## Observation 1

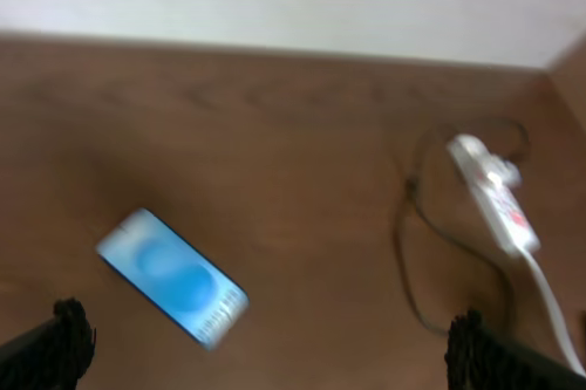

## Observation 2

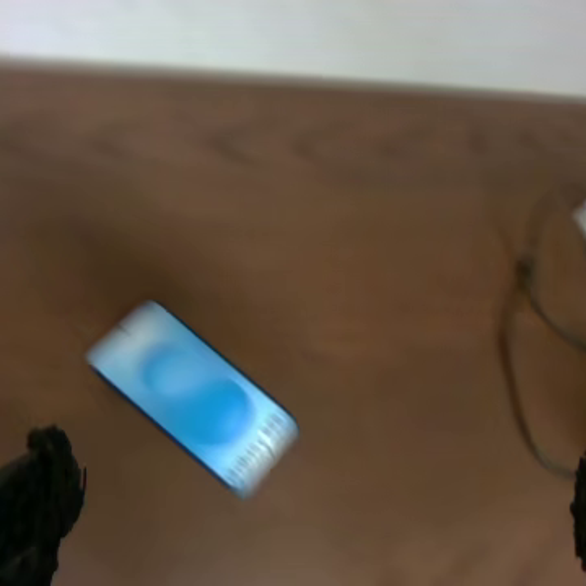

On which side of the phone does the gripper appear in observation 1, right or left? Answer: Right
